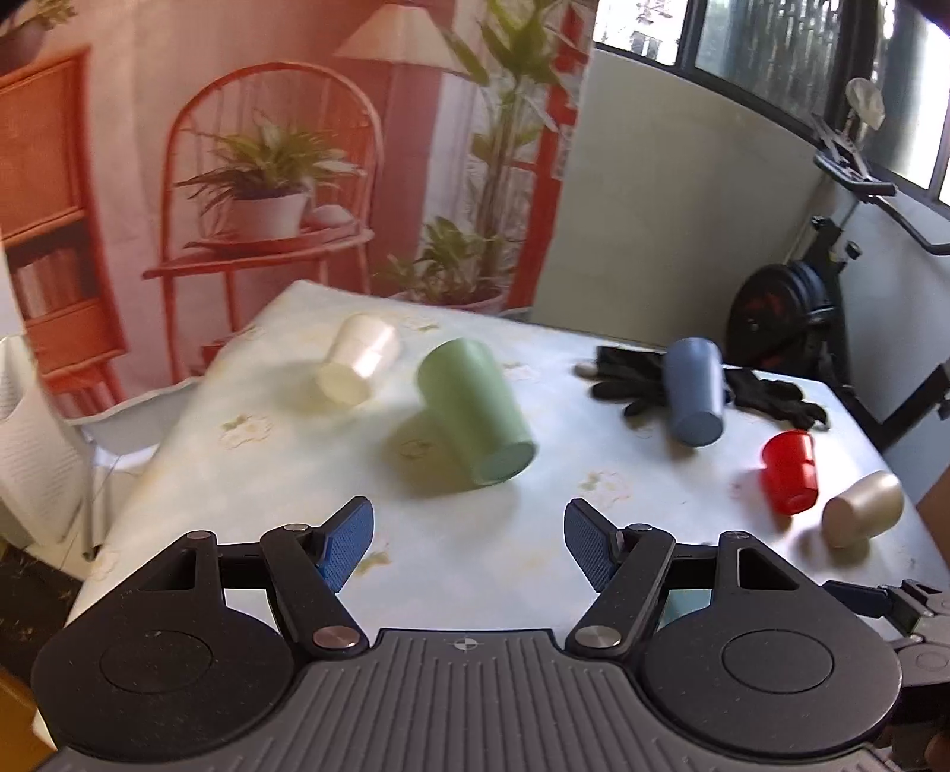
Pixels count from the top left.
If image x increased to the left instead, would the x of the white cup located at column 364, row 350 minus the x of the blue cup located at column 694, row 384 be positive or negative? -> Positive.
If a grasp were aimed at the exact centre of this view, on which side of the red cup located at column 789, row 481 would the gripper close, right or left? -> Left.
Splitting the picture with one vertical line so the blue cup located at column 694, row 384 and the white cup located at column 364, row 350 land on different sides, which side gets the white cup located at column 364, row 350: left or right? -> Left.
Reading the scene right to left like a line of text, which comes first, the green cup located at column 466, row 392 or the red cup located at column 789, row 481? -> The red cup.
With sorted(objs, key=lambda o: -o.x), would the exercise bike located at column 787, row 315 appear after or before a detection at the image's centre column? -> Before.
